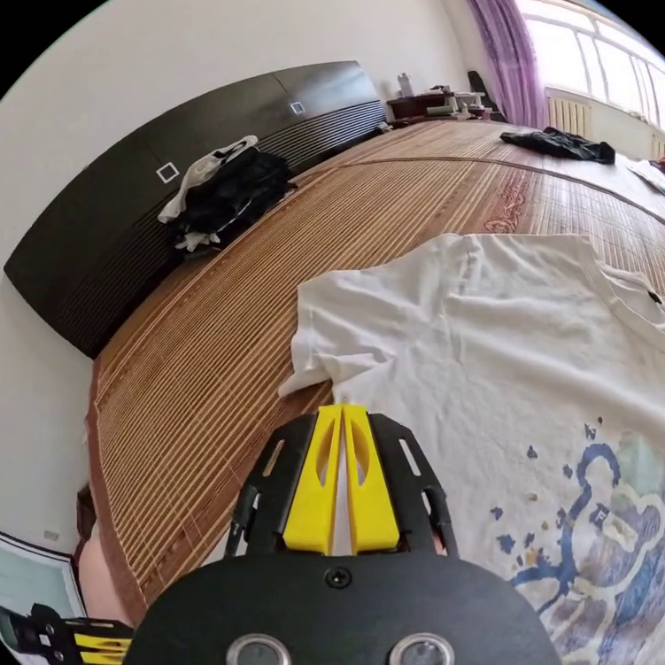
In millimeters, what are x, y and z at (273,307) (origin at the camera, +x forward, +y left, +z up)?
(392, 94, 40)

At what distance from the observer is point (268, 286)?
440mm

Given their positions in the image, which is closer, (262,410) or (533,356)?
(533,356)

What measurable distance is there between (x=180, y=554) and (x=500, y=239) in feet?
1.947

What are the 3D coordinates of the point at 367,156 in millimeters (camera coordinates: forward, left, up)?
(858, -124, 696)

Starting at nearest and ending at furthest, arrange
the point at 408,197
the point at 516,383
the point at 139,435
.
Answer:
the point at 516,383
the point at 139,435
the point at 408,197

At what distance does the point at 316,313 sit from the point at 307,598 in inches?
12.25

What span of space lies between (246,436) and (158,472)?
168 millimetres

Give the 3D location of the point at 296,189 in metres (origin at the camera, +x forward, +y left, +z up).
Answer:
(0.841, 0.133, 0.525)

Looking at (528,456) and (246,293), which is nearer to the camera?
(528,456)

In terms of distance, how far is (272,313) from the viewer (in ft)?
1.256

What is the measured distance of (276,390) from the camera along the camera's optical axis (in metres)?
0.280

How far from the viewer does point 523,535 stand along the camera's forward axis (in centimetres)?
10.7

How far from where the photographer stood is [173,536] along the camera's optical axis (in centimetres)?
19.6

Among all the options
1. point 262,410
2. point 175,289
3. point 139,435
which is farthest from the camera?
point 175,289

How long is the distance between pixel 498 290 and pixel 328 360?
216 millimetres

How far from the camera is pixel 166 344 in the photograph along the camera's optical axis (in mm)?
474

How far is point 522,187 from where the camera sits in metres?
0.397

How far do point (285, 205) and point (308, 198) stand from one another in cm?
8.2

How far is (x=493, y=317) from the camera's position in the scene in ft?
0.774

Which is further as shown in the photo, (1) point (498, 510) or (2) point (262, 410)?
(2) point (262, 410)

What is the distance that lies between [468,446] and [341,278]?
0.900 feet

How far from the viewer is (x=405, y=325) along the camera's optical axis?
26.9cm
